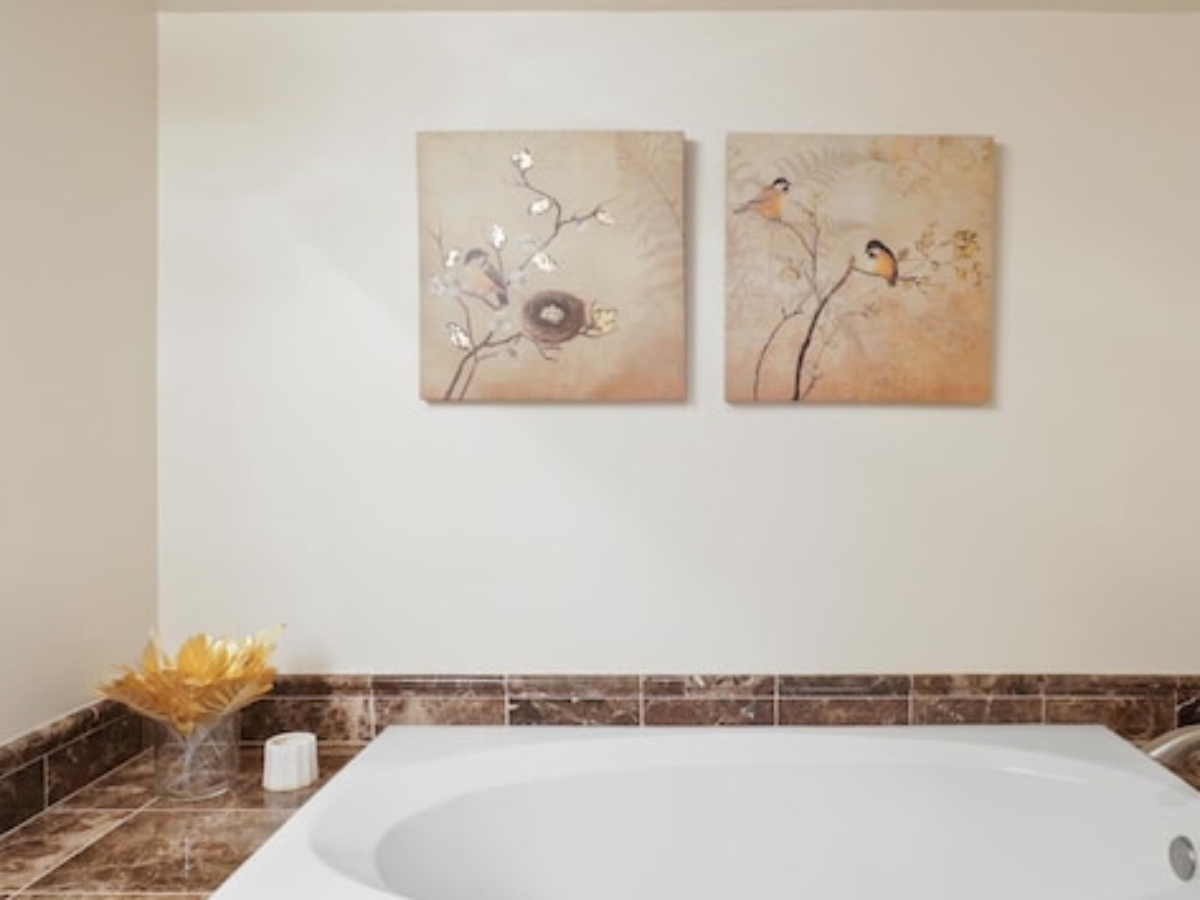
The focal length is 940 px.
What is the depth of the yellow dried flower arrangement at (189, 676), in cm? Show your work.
Edge pixels: (99, 687), (273, 685)
True size ≈ 33.3 cm
Size in the image = √((273 - 99)² + (687 - 685)²) = 174 px
Distance = focal length · true size / size in the image = 940 · 33.3 / 174 = 179.9 cm
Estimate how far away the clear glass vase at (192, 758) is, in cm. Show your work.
Edge pixels: (197, 725), (196, 801)
True size ≈ 14.5 cm
Size in the image = √((197 - 196)² + (801 - 725)²) = 76 px
Distance = focal length · true size / size in the image = 940 · 14.5 / 76 = 179.3 cm
